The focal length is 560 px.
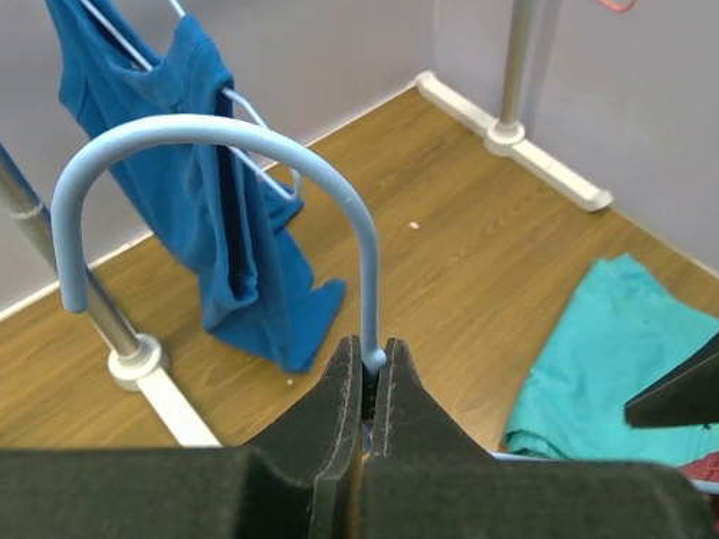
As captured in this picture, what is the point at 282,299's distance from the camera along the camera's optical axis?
1.767ft

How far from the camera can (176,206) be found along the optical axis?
0.525 metres

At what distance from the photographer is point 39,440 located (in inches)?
23.73

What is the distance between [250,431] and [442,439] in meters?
0.548

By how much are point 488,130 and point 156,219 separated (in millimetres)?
486

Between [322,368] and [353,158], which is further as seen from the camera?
[353,158]

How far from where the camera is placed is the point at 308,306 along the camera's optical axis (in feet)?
2.119

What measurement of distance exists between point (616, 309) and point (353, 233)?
0.340 metres

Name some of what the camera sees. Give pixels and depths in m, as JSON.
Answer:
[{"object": "hook", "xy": [213, 135], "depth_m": 0.095}]

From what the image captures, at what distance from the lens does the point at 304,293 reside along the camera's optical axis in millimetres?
670

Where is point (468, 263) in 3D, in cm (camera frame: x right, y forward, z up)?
(13.9, 70.8, 0.7)

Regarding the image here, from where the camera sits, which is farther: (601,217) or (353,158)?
(353,158)

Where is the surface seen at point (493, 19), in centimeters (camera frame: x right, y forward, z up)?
(19.0, 78.5, 35.3)

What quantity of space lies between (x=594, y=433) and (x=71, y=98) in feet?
1.972

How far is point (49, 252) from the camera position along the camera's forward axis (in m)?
0.474

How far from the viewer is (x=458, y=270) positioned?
2.306ft

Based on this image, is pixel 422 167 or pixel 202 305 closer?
pixel 202 305

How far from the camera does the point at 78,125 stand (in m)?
0.632
